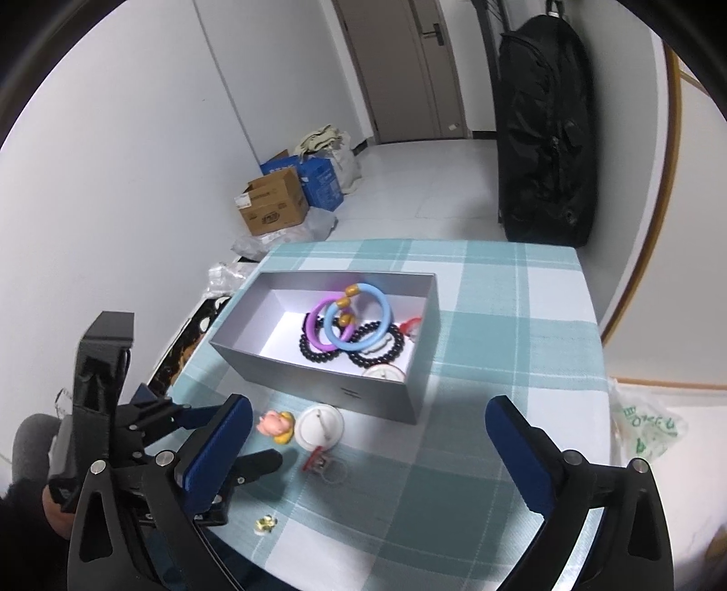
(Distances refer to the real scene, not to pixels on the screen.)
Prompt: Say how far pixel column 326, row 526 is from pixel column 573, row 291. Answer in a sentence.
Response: As the crow flies, pixel column 326, row 526 to pixel column 573, row 291 is 304 millimetres.

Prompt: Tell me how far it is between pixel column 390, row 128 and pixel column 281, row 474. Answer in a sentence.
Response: The segment joining pixel column 390, row 128 and pixel column 281, row 474 has a length of 2660 millimetres.

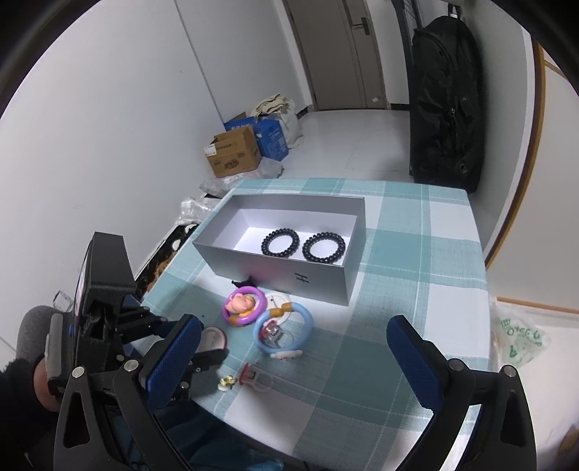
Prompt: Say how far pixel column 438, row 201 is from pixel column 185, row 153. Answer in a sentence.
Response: As the crow flies, pixel column 438, row 201 to pixel column 185, row 153 is 1230 millimetres.

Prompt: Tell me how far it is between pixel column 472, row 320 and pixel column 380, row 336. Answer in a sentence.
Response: The segment joining pixel column 472, row 320 and pixel column 380, row 336 has a length of 99 millimetres.

